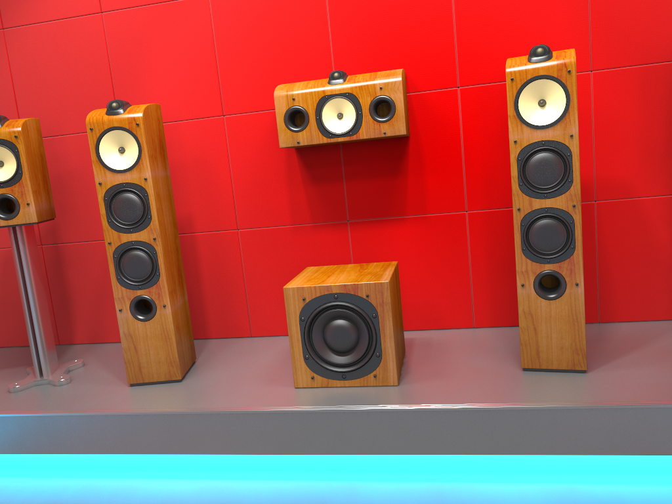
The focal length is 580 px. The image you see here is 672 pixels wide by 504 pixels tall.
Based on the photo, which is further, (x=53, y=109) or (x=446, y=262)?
(x=53, y=109)

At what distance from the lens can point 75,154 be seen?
2687 mm

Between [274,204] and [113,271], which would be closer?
[113,271]

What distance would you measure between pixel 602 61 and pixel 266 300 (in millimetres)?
1687

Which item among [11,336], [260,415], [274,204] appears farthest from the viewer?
[11,336]

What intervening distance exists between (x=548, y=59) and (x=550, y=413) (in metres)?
1.06

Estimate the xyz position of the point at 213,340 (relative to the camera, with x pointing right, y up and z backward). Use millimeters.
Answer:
(-564, -410, -2684)

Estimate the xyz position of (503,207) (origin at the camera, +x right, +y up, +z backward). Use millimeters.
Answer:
(681, 183, -2374)

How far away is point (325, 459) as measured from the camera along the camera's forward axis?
6.60 feet

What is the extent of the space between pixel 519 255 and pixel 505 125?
671mm

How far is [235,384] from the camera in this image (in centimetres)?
210

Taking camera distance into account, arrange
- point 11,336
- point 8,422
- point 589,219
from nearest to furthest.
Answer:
point 8,422, point 589,219, point 11,336

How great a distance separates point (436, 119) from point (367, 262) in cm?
66

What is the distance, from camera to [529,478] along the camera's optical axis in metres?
1.77

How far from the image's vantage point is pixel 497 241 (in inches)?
94.5

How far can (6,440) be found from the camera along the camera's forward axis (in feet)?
6.75

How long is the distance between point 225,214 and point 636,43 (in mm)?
1784

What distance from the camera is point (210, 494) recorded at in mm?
1863

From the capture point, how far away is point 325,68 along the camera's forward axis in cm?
241

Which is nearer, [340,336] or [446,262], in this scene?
[340,336]

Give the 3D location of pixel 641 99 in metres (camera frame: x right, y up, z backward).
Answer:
(1.16, 0.58, -2.21)

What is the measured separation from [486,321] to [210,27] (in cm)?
171

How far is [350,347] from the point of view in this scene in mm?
1952
